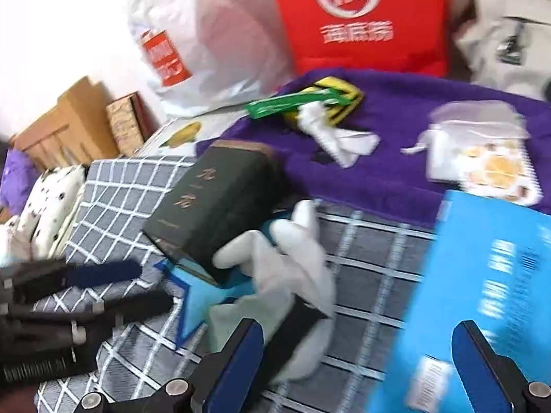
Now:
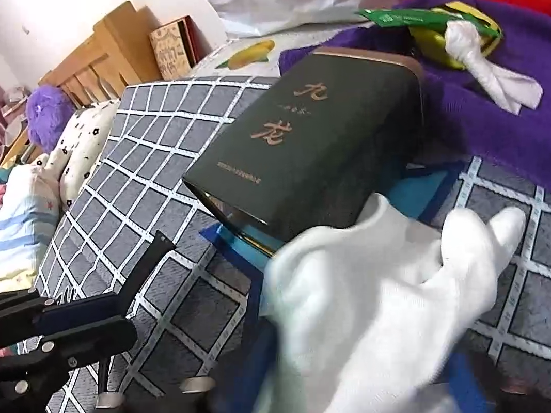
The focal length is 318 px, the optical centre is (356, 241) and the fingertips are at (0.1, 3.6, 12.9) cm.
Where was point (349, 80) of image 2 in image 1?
[228, 164]
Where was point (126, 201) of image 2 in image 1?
[101, 251]
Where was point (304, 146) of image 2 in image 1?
[200, 208]
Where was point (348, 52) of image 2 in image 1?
[230, 144]
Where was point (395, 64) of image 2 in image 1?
[254, 150]
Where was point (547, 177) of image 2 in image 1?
[361, 204]
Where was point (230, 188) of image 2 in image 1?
[168, 235]
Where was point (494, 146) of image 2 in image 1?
[324, 190]
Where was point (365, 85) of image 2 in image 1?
[236, 166]
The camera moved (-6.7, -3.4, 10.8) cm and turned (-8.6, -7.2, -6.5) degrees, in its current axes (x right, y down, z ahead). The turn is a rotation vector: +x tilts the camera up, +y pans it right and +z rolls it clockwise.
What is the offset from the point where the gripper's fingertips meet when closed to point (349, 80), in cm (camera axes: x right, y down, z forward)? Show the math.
Match in image 1: (228, 164)
Lens distortion: too large to triangulate
Depth ≈ 14.7 cm
Right of the camera ≈ -0.4 cm
Down from the camera ≈ -8.2 cm
Offset = (right, down, depth) - fingertips = (-0.4, -8.2, 14.7) - (0.1, 3.6, 12.9) = (-0.5, -11.8, 1.8) cm
Would closing now pinch that exact spot? no
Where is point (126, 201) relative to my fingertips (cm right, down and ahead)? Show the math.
Match in image 1: (101, 251)
Lens distortion: too large to triangulate
Depth ≈ 23.8 cm
Right of the camera ≈ -21.5 cm
Down from the camera ≈ -3.7 cm
Offset = (right, down, depth) - fingertips = (-21.5, -3.7, 23.8) - (0.1, 3.6, 12.9) = (-21.6, -7.3, 10.9) cm
Would closing now pinch that exact spot? no
